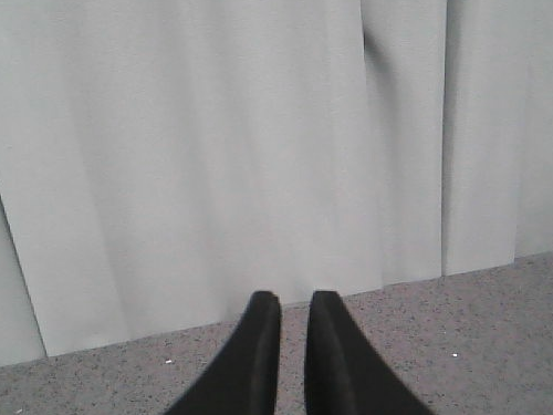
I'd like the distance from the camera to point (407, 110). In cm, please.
approximately 52.0 cm

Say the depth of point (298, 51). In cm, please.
approximately 47.9 cm

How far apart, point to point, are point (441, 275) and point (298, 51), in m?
approximately 0.320 m

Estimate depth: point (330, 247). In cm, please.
approximately 58.4 cm

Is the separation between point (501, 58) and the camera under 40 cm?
no

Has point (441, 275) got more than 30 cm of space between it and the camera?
yes

